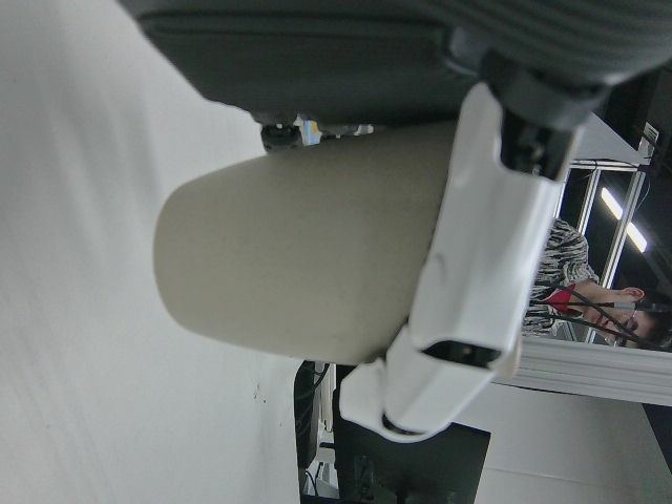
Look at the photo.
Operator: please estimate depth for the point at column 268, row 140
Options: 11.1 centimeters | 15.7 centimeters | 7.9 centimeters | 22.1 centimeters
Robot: 15.7 centimeters
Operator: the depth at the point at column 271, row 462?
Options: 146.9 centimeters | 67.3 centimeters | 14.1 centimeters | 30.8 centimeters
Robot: 67.3 centimeters
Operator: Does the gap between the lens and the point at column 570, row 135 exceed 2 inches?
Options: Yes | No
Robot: Yes
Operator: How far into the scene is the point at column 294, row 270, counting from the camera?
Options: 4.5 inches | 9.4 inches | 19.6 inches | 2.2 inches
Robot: 4.5 inches
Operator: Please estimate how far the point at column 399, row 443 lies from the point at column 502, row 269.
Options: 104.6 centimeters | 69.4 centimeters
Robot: 104.6 centimeters
